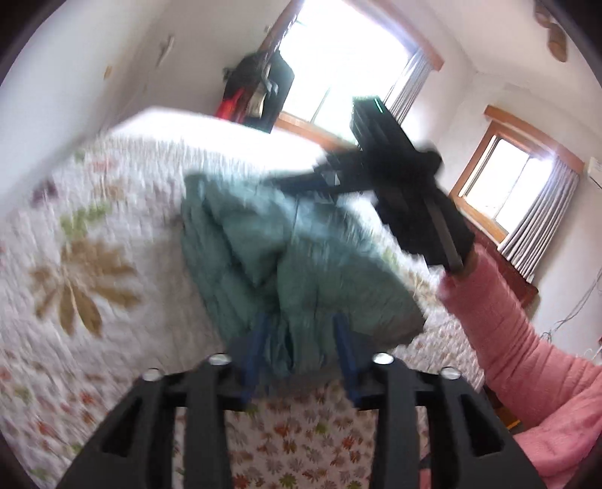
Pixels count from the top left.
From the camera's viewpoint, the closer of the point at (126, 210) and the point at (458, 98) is the point at (126, 210).
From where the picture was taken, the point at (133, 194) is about 293 millimeters away.
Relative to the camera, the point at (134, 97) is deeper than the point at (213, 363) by 1050 millimeters.
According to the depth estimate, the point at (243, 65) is 1323 millimeters from the camera.
